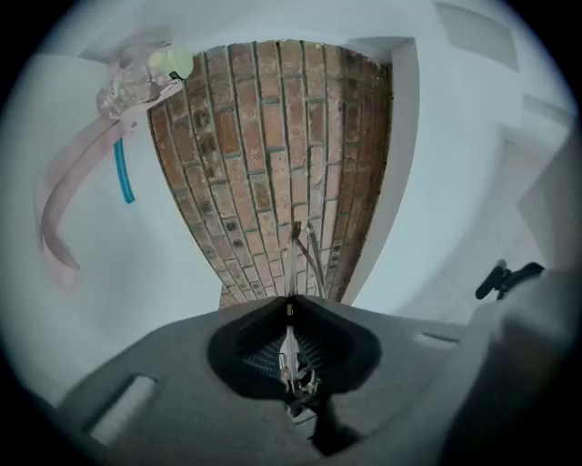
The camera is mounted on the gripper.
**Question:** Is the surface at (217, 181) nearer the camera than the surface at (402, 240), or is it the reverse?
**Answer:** The surface at (217, 181) is closest.

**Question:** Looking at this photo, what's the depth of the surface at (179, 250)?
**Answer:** About 0.337 m from the camera.

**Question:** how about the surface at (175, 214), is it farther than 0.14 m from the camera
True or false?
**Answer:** true

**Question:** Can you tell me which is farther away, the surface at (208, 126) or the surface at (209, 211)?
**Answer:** The more distant is the surface at (209, 211).

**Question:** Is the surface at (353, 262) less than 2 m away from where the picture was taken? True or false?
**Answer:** true

